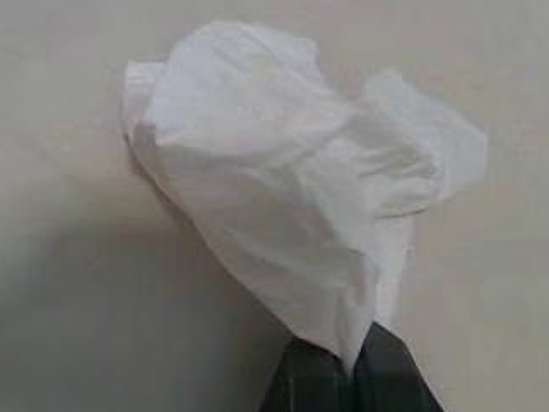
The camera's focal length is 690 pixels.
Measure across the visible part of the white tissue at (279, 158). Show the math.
Actual span ≈ 5.0 cm
Edge pixels: (140, 63), (407, 245)
Span in pixels = √((407 - 140)² + (245 - 63)²) = 323 px
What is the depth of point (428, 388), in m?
0.09
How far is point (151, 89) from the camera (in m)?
0.10
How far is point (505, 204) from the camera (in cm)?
10.9
